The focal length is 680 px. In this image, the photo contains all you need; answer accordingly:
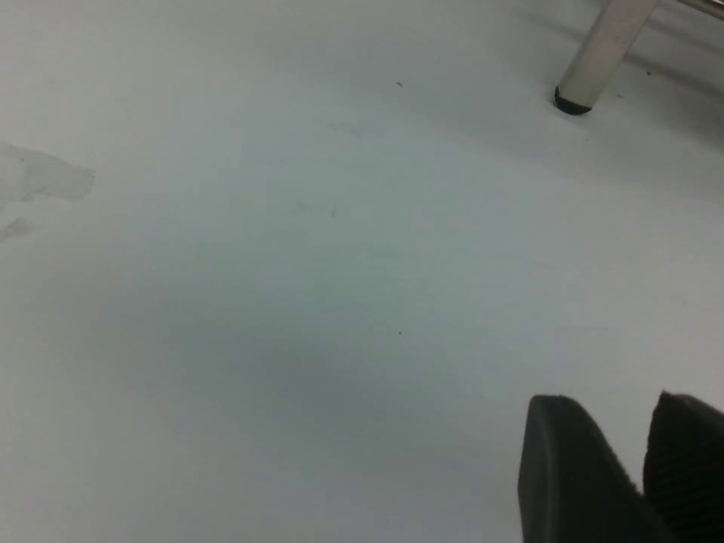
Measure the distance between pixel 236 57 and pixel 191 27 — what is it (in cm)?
2.4

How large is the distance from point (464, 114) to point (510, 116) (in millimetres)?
26

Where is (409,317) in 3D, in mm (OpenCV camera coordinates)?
(16, 15, 225)

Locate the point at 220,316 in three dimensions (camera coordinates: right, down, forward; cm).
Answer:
(-4.2, 1.3, 20.1)

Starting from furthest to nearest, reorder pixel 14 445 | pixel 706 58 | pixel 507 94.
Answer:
pixel 706 58 > pixel 507 94 > pixel 14 445

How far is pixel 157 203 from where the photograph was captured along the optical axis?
0.22m

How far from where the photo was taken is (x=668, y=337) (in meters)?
0.26

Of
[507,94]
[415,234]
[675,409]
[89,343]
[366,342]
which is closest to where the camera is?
[675,409]

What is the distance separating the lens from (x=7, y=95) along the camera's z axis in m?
0.23

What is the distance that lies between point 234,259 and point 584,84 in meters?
0.21

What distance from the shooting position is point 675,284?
0.28 m

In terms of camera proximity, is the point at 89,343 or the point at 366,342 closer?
the point at 89,343

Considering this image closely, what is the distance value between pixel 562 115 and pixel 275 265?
7.48 inches

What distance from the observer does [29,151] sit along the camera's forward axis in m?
0.22

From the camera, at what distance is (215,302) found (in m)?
0.20

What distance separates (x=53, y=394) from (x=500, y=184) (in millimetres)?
192

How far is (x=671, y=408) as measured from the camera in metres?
0.11

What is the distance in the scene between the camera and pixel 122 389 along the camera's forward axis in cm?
17.8

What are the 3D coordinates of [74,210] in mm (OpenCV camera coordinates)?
(-89, -19, 210)

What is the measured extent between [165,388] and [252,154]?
4.02 inches

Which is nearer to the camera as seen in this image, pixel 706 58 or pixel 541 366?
pixel 541 366

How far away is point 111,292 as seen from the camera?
0.640ft

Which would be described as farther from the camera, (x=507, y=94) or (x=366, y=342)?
(x=507, y=94)
